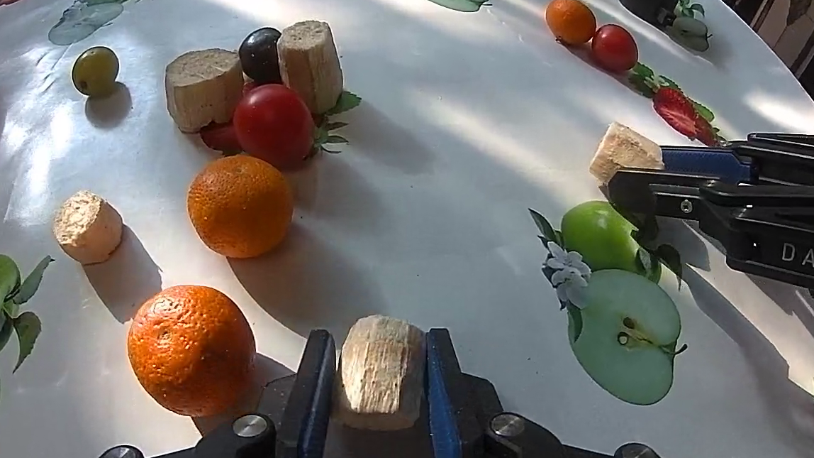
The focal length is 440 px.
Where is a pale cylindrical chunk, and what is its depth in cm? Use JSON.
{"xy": [384, 351], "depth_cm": 10.9}
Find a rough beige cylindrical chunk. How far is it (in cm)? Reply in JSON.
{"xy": [88, 226], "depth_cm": 12.7}
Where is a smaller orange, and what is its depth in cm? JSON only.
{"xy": [569, 18], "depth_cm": 24.5}
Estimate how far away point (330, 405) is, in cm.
10.3
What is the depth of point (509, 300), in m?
0.15
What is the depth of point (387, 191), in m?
0.17
